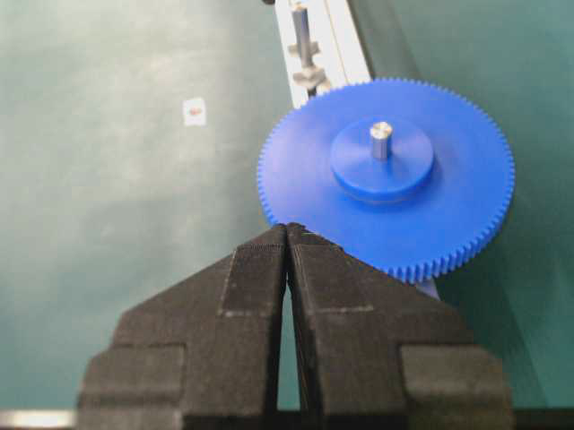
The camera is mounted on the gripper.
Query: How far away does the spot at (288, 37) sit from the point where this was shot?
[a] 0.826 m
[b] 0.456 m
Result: b
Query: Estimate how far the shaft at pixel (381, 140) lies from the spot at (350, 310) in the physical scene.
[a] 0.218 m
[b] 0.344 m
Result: a
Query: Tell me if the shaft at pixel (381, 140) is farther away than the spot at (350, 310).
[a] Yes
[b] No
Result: a
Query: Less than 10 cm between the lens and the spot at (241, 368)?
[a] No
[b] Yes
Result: b
